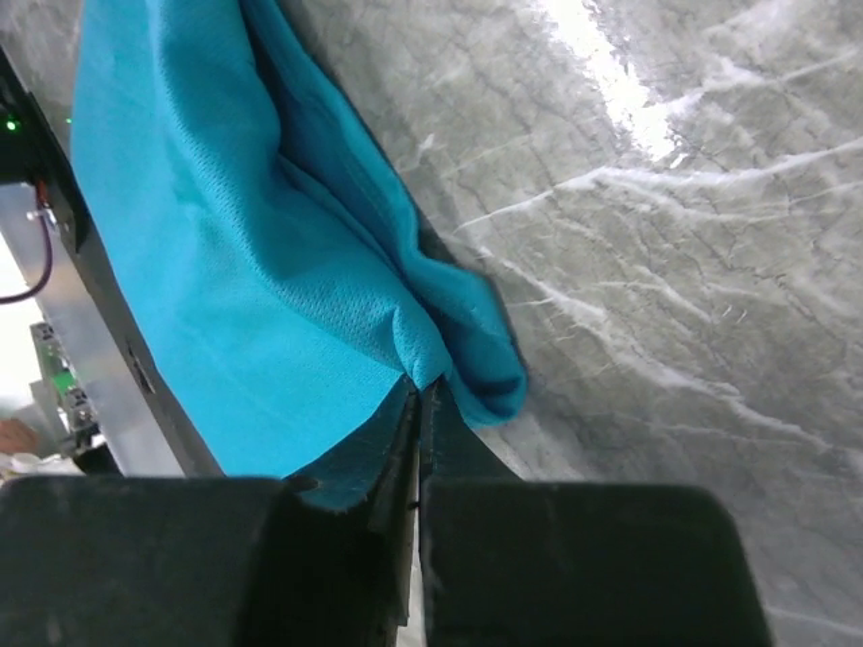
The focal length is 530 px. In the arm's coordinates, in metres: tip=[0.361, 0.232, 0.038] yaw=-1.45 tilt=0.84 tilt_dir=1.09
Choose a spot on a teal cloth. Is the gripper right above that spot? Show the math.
Teal cloth: pixel (256, 219)
Going straight down, the gripper lands at: (458, 367)
Offset right in the image ≈ -0.046 m
Offset up in the image ≈ 0.043 m
Image right, in the arm's axes = (cos(yaw), sin(yaw)) = (cos(-1.45), sin(-1.45)) = (0.121, -0.993)
Image up, in the arm's axes = (-sin(yaw), cos(yaw)) = (0.993, 0.121)
Move = offset right × image right + offset up × image up = -0.046 × (0.121, -0.993) + 0.043 × (0.993, 0.121) = (0.037, 0.051) m
Target = tip + move = (0.361, 0.232) + (0.037, 0.051) = (0.398, 0.283) m
Distance to move = √(0.037² + 0.051²) = 0.063 m
Lined up (within 0.02 m)? 0.063 ≥ 0.02, so no
